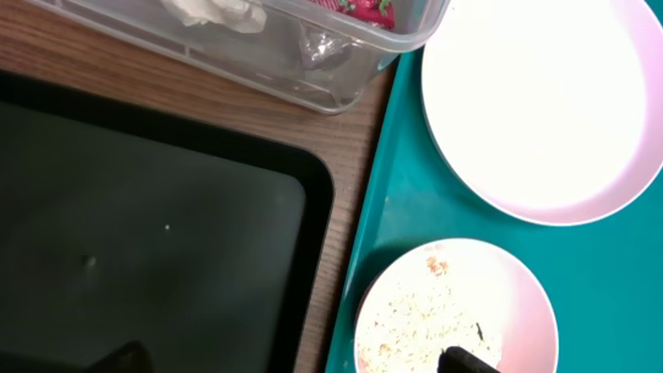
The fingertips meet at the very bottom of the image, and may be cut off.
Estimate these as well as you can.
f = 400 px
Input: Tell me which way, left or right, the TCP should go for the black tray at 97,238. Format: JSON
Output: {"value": "left"}
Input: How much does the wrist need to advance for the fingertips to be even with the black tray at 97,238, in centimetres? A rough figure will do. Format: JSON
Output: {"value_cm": 15}
